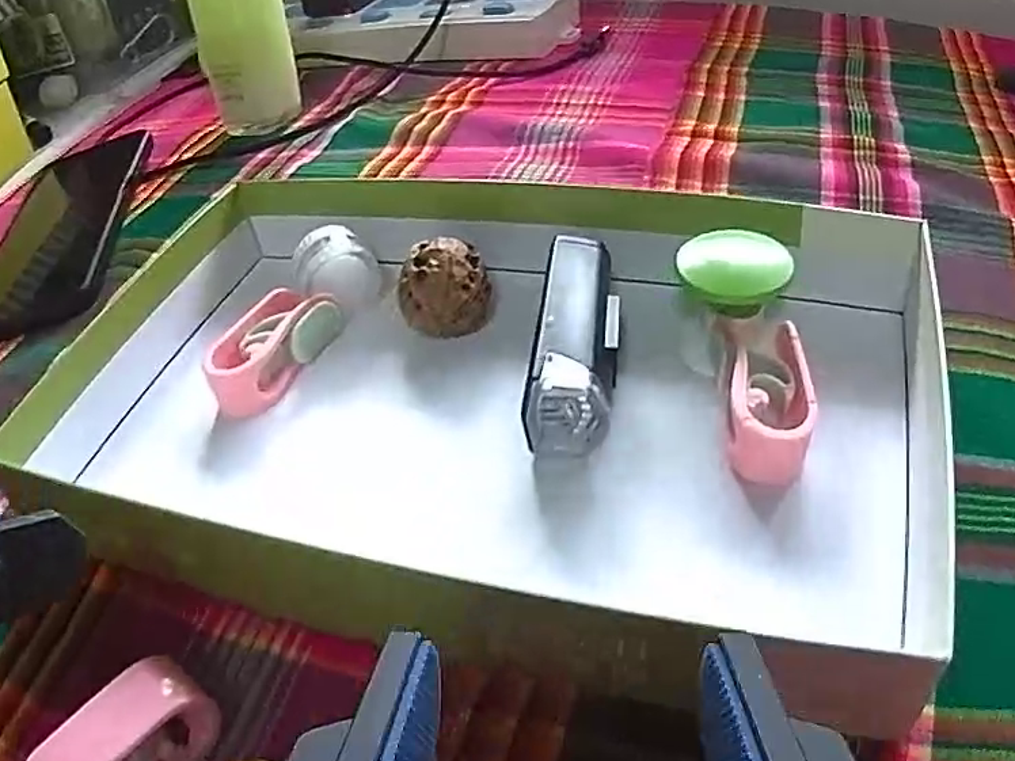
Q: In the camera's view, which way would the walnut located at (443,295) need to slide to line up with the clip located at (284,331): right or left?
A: left
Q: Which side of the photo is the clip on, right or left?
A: left
